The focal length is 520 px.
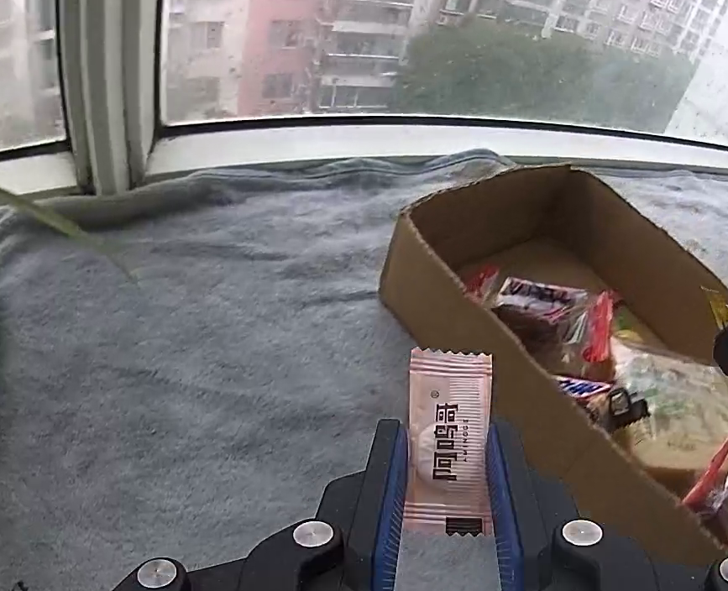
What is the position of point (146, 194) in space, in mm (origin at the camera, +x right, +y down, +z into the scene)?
(-145, -66, 316)

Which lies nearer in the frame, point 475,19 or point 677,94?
point 475,19

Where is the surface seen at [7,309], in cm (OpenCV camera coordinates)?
(-20.9, 0.7, 24.8)

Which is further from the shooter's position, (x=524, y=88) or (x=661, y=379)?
(x=524, y=88)

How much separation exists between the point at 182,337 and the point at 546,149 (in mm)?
367

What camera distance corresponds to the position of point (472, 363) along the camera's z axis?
0.442ft

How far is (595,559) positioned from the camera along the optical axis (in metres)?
0.065

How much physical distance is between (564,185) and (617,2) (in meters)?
0.219

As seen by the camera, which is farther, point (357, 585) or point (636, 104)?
point (636, 104)

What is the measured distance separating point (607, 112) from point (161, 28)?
442mm

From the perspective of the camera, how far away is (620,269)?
332 millimetres

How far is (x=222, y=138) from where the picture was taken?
36.3 centimetres

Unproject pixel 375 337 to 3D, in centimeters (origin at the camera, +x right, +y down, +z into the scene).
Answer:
(0.6, 2.3, 28.3)

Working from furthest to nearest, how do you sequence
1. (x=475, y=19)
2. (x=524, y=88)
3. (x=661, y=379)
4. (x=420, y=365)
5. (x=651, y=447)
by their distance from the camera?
(x=524, y=88) > (x=475, y=19) > (x=661, y=379) > (x=651, y=447) > (x=420, y=365)

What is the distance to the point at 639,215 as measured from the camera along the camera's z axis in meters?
0.313

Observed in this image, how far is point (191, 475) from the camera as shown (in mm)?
211

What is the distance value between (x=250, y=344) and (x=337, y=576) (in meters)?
0.201

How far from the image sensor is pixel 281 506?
20.8 centimetres

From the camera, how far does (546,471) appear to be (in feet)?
0.744

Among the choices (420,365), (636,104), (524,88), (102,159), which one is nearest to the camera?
(420,365)

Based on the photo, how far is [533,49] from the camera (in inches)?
16.02

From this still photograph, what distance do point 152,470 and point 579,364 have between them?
0.712ft

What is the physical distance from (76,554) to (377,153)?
338 mm
